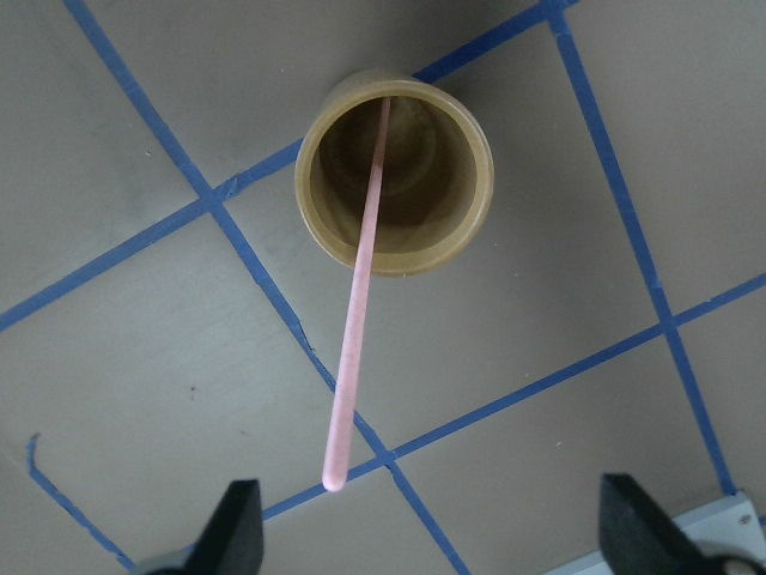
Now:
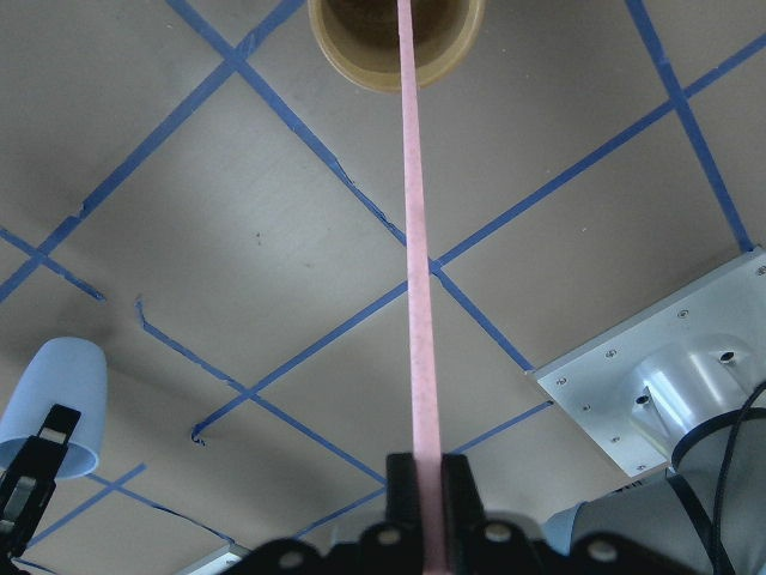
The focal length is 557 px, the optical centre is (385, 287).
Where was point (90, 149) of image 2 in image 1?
[23, 261]
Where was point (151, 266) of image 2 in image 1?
[58, 403]
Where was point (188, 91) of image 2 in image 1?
[151, 223]
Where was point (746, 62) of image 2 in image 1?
[739, 300]
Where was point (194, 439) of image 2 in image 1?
out of view
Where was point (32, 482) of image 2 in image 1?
moved
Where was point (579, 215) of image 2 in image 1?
[555, 427]
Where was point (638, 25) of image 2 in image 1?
[635, 245]
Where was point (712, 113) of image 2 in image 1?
[702, 344]
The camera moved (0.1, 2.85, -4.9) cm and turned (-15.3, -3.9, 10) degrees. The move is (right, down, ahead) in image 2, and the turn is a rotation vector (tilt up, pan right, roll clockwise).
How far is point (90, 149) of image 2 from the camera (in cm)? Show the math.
Match in image 1: (23, 261)
Lens distortion: small
With the camera's turn undone = (23, 261) rotated by (15.3, 3.9, -10) degrees = (52, 173)
Parallax in x = 52 - 90 = -38 px
Pixels from centre = 52 - 385 = -333 px
Depth = (focal length * move right - pixels from centre * move ahead) / parallax = (557 * 0.1 - (-333) * (-4.9)) / (-38) = (55.7 - 1631.7) / (-38) = -1576 / (-38) = 41.5 cm
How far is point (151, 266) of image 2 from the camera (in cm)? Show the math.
Match in image 1: (58, 403)
Lens distortion: small
With the camera's turn undone = (58, 403) rotated by (15.3, 3.9, -10) degrees = (127, 300)
Parallax in y = 300 - 266 = 34 px
Pixels from centre = 300 - 287 = 13 px
Depth = (focal length * move down - pixels from centre * move ahead) / parallax = (557 * 2.85 - 13 * (-4.9)) / 34 = (1587.45 - (-63.7)) / 34 = 1651.15 / 34 = 48.6 cm
